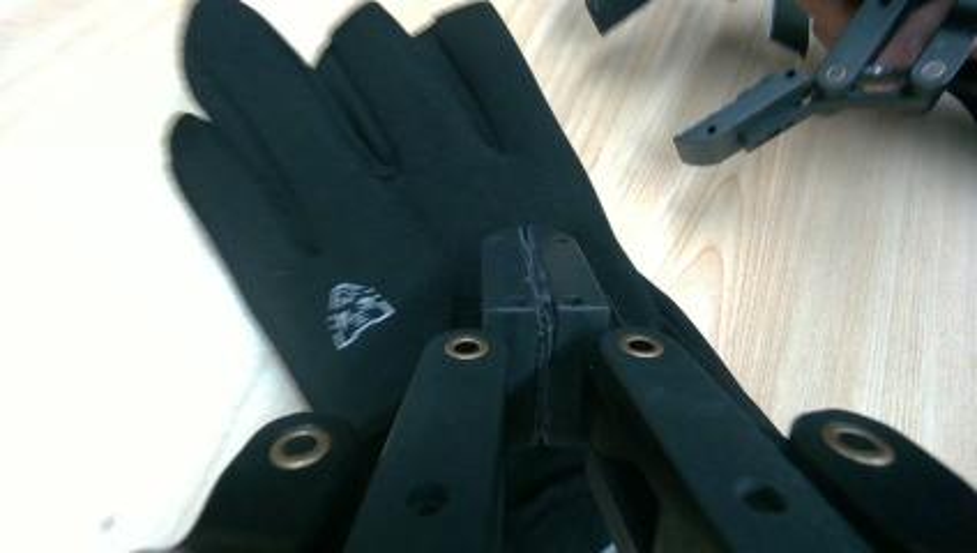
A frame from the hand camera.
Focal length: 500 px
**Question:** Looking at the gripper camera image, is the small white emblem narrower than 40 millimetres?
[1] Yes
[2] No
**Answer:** [1]

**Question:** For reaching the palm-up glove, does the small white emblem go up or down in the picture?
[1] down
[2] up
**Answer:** [2]

